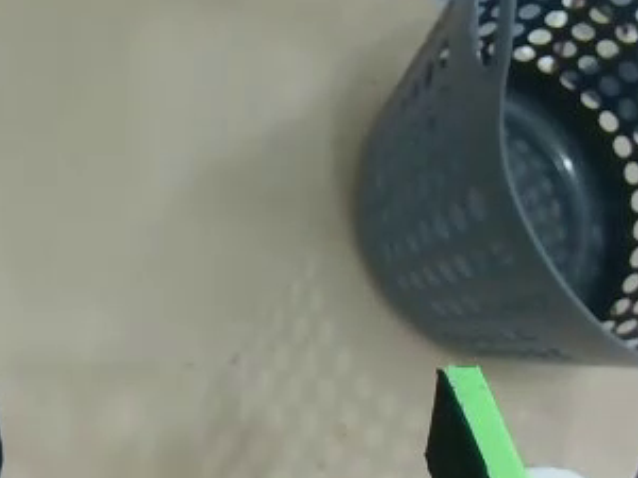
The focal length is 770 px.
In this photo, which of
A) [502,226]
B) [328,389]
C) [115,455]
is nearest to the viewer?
[502,226]

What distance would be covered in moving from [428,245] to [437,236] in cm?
1.6

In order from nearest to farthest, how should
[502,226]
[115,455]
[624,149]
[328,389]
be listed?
[502,226] < [115,455] < [328,389] < [624,149]

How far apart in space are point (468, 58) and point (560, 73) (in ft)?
0.749

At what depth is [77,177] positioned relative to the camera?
0.434m

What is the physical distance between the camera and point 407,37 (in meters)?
0.528

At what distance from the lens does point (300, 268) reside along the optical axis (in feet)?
1.528

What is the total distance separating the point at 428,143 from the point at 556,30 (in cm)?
17.4

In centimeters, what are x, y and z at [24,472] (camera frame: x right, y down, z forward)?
(-15.8, 13.1, 39.0)

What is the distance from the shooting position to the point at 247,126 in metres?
0.475

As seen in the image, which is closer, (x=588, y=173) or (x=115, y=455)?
(x=115, y=455)

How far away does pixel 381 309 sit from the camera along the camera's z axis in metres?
0.477

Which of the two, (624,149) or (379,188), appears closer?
(379,188)

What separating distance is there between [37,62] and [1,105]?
3.5 cm

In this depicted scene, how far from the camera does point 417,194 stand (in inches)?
14.65

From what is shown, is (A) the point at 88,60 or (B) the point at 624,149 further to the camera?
(B) the point at 624,149

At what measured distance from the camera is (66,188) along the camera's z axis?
1.412ft

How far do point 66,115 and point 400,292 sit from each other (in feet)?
0.735

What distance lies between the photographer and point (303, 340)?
45.7cm

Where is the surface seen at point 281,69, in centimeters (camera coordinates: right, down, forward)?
(-2.3, -11.0, 49.0)

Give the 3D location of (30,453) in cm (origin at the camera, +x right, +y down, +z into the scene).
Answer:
(-15.5, 12.1, 39.3)

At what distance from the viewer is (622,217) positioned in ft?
1.731

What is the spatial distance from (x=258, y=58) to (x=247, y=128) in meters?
0.050
